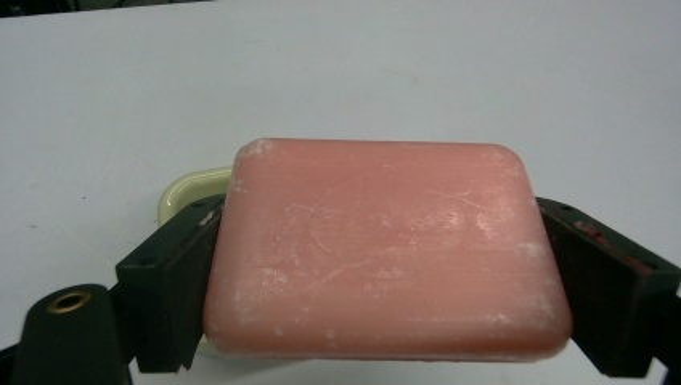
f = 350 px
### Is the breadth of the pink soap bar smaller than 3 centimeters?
no

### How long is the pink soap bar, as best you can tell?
about 7.1 centimeters

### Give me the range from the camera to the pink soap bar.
about 7.0 centimeters

